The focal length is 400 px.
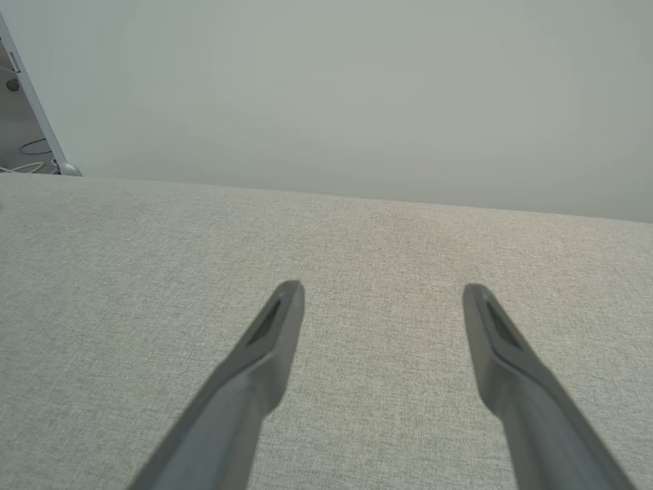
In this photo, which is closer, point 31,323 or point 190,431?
point 190,431

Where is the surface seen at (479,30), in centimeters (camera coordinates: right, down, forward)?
(19.9, -27.9, 50.1)

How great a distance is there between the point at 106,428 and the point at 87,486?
31 millimetres

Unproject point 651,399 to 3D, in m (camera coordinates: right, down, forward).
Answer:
(0.208, 0.099, 0.227)

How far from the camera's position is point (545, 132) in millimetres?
544

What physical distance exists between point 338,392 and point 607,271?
272 millimetres

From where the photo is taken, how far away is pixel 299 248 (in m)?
0.371

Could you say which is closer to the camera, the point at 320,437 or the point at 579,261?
the point at 320,437

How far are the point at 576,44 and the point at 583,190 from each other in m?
0.211

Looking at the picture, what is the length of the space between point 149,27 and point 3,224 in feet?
1.263

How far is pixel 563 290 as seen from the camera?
312 millimetres

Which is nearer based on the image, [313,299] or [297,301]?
[297,301]

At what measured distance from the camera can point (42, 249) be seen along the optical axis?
1.274 ft

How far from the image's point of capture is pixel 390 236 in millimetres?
388

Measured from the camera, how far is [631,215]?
0.568m

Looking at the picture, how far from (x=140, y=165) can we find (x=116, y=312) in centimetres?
58.8

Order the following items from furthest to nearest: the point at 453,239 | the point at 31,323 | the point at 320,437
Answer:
the point at 453,239
the point at 31,323
the point at 320,437

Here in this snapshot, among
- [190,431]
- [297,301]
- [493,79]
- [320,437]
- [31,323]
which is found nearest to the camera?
[190,431]

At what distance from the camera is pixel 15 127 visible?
1908mm

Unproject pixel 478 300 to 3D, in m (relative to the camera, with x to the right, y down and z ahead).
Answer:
(0.038, 0.014, 0.096)

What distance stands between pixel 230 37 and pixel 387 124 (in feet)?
0.876

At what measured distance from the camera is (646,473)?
0.192 meters

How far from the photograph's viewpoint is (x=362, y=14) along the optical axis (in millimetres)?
536
